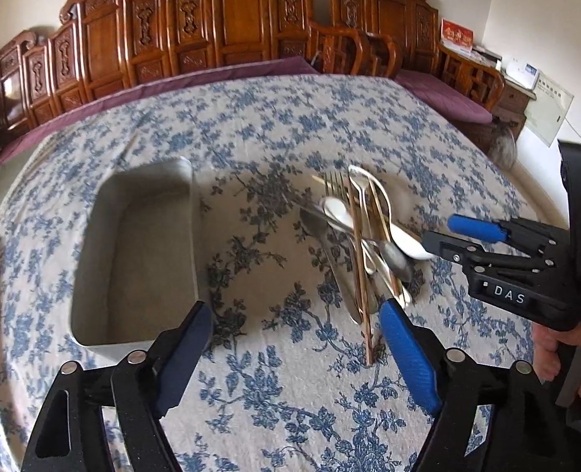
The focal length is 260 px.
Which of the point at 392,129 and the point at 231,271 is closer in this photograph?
the point at 231,271

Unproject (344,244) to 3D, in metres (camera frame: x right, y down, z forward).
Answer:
(0.057, 0.009, 0.272)

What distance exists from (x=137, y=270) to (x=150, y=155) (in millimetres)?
221

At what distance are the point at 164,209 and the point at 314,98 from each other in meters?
0.394

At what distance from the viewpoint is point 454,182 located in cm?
35.3

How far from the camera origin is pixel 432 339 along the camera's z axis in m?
0.080

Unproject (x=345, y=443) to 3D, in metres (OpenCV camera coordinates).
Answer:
(0.041, 0.161, 0.152)

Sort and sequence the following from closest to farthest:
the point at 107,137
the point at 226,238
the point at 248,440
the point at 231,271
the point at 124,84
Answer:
the point at 248,440 < the point at 231,271 < the point at 226,238 < the point at 107,137 < the point at 124,84

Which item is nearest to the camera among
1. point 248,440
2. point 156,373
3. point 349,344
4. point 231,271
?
point 156,373

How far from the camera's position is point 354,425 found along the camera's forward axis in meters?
0.162

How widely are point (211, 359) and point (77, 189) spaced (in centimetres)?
36.3

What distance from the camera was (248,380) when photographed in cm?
18.5

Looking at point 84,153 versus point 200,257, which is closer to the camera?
point 200,257

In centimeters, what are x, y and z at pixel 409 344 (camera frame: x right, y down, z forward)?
(4.3, 4.0, 8.3)

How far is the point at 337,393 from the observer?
18.0 cm

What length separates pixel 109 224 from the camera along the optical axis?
0.255 m

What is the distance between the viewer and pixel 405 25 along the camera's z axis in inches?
39.69

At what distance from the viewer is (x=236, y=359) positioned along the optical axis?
7.70 inches

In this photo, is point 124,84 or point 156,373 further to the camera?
point 124,84

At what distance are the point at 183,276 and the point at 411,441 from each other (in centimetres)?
25.9

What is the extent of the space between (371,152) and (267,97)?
0.883 ft

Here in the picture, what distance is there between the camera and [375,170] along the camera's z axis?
0.353 m

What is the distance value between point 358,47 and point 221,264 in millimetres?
783
